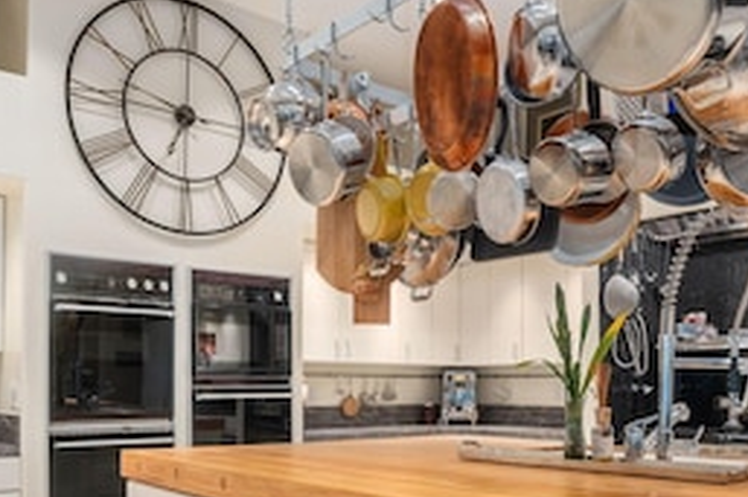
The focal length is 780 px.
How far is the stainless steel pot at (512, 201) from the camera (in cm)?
215.6
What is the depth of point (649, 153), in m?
1.947
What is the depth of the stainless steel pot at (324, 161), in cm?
235.2
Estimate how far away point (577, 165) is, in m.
2.004
